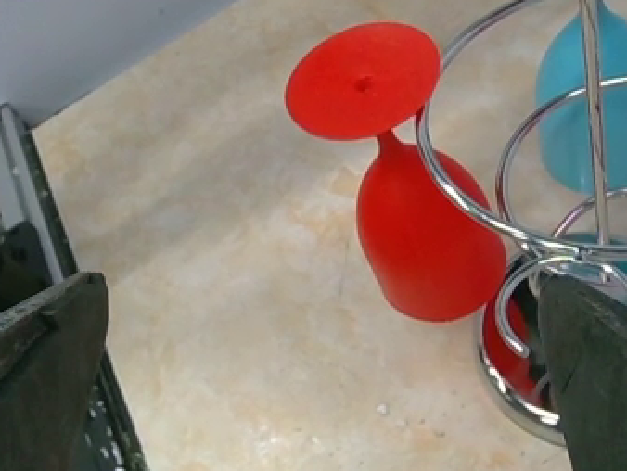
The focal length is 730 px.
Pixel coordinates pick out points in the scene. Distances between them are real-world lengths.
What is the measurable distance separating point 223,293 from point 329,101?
0.299 m

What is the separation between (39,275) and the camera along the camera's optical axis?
0.677 metres

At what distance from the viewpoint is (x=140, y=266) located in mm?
649

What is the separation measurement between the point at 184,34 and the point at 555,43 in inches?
20.17

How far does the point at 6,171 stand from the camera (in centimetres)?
78.6

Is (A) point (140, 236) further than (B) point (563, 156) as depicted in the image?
Yes

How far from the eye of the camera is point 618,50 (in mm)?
384

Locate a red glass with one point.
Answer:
(409, 217)

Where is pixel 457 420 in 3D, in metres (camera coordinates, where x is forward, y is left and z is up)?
(0.479, -0.094, -0.120)

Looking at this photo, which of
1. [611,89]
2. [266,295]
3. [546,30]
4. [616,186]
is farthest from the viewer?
[546,30]

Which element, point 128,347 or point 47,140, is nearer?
point 128,347

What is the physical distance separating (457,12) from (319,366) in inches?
14.70

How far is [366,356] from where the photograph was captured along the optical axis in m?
0.527

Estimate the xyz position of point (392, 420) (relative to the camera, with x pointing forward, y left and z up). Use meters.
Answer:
(0.494, -0.053, -0.123)

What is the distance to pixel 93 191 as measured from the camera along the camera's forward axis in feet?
2.378

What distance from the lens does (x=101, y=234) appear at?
0.687 meters

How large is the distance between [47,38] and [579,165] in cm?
63.8

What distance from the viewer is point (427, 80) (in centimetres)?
31.9
